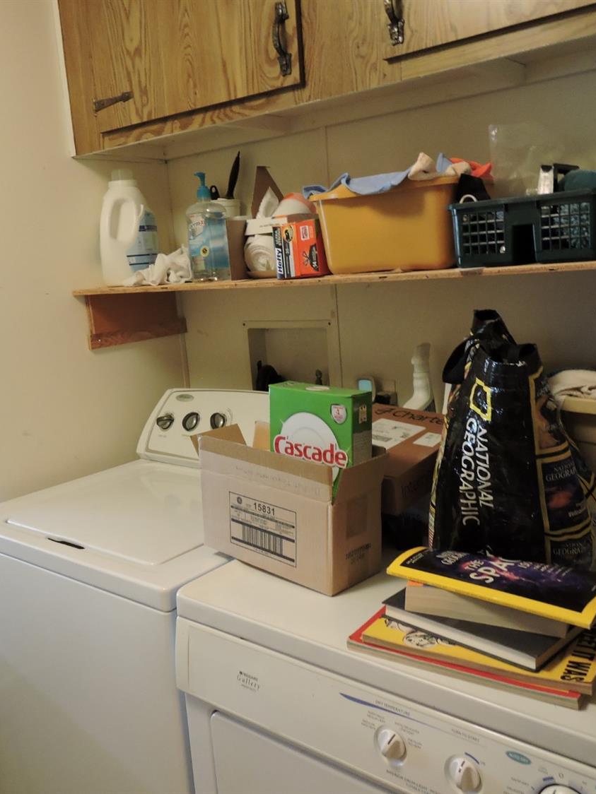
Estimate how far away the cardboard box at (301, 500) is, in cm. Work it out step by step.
Edge pixels: (202, 510), (381, 510)
True size: about 29.2 cm
Size in pixels = 381 - 202 = 179 px
Focal length: about 740 px
Distance from the camera = focal length * true size / size in pixels = 740 * 29.2 / 179 = 120.7 cm
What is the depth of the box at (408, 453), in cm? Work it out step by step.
Edge pixels: (400, 406), (400, 515)
True size: about 20.0 cm
Size in pixels = 515 - 406 = 109 px
Distance from the camera = focal length * true size / size in pixels = 740 * 20.0 / 109 = 135.8 cm
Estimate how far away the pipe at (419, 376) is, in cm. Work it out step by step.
Edge pixels: (428, 342), (416, 410)
True size: about 14.9 cm
Size in pixels = sqrt((428 - 416)^2 + (410 - 342)^2) = 69 px
Distance from the camera = focal length * true size / size in pixels = 740 * 14.9 / 69 = 159.8 cm
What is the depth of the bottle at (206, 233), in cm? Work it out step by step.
Edge pixels: (200, 172), (208, 281)
True size: about 23.3 cm
Size in pixels = sqrt((208 - 200)^2 + (281 - 172)^2) = 109 px
Distance from the camera = focal length * true size / size in pixels = 740 * 23.3 / 109 = 158.2 cm
